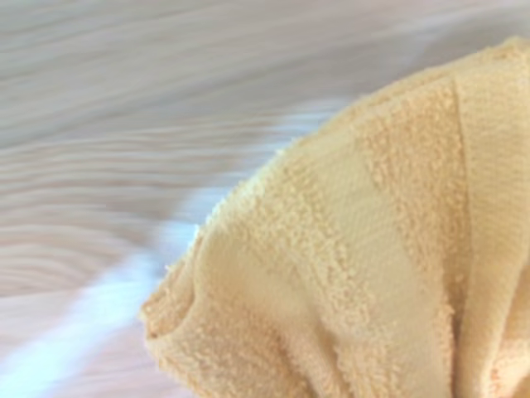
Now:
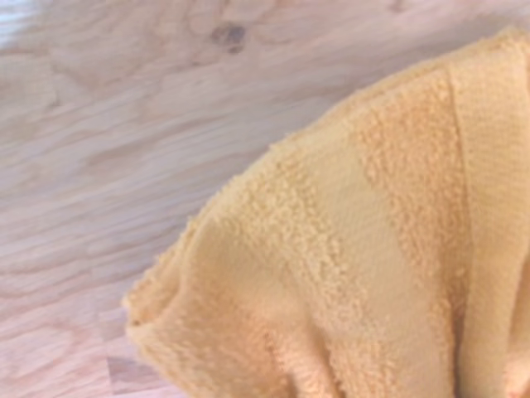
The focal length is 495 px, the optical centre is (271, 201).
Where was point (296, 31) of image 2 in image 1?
out of view
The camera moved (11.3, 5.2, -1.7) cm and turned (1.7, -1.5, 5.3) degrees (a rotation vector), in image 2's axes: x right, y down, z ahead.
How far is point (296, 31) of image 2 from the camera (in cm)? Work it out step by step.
Same point in image 1: out of view, so can't triangulate
Depth ≈ 16.7 cm
